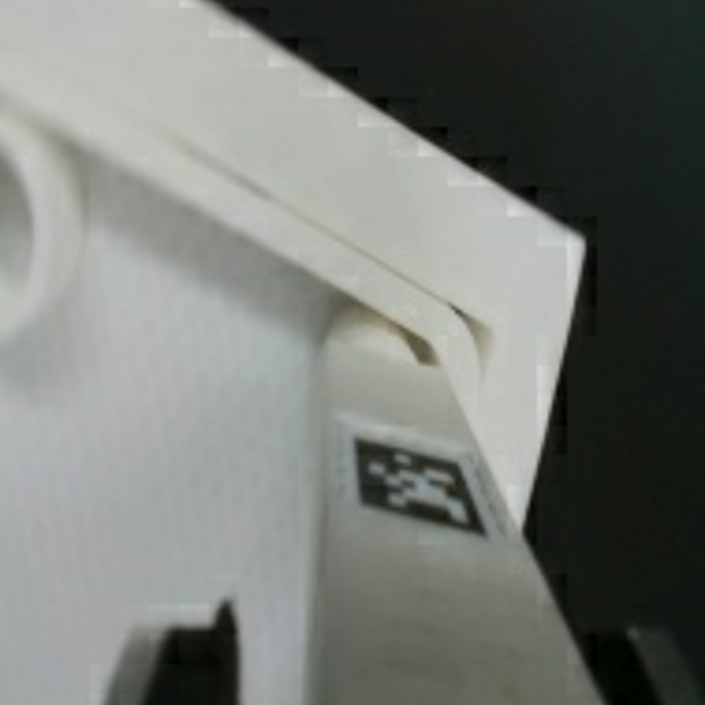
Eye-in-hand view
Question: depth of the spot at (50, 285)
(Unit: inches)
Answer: Its depth is about 6.1 inches.

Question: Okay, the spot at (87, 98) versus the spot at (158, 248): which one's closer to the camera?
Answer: The spot at (87, 98), it seems.

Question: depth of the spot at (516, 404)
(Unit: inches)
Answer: The camera is 6.5 inches from the spot at (516, 404).

